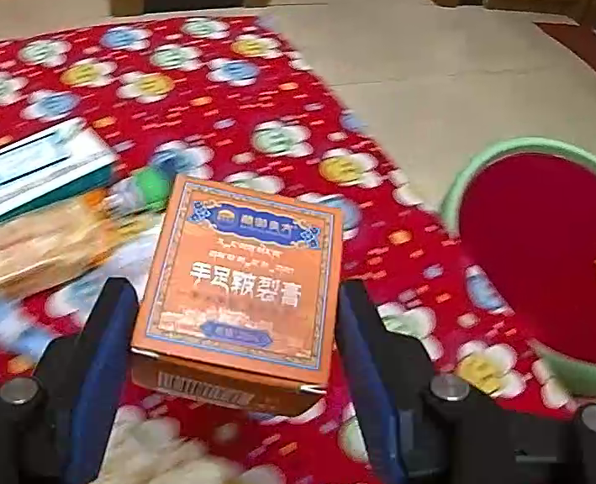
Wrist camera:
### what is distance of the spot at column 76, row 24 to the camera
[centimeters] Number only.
136.1

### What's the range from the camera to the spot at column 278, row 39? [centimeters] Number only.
44.2

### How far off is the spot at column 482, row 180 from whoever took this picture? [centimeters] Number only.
42.5

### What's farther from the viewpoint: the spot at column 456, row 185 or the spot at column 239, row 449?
spot at column 456, row 185

